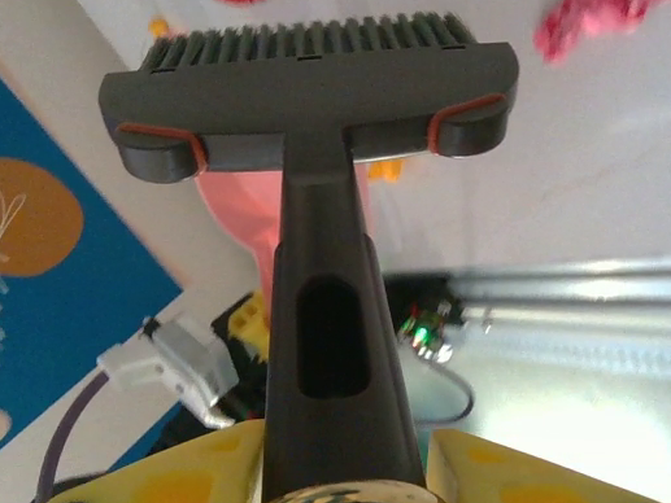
Input: Roughly how far is the surface at (327, 153) from the surface at (182, 110) in the actual scene? Reply in plain English.
Output: The vector from the surface at (327, 153) to the surface at (182, 110) has a length of 0.049 m.
Input: Which of the surface at (327, 153) and the surface at (421, 26) is at the front, depth-wise? Reply in plain English.
Output: Between the surface at (327, 153) and the surface at (421, 26), the one closer to the camera is the surface at (327, 153).
Input: So how far away from us is the surface at (192, 87) in this picture? Reply in plain English.
Output: The distance from the camera to the surface at (192, 87) is 0.156 m.
Input: Tell me the distance from the viewpoint to the surface at (379, 363). Reply in plain English.
Output: The surface at (379, 363) is at a depth of 0.087 m.
Input: Depth to the surface at (248, 322), please. Reply in plain English.
Output: The camera sees the surface at (248, 322) at a depth of 0.357 m.
Input: Along the viewing direction, how far away is the surface at (182, 110)? Reply in plain English.
Output: Relative to the camera, the surface at (182, 110) sits at a depth of 0.151 m.
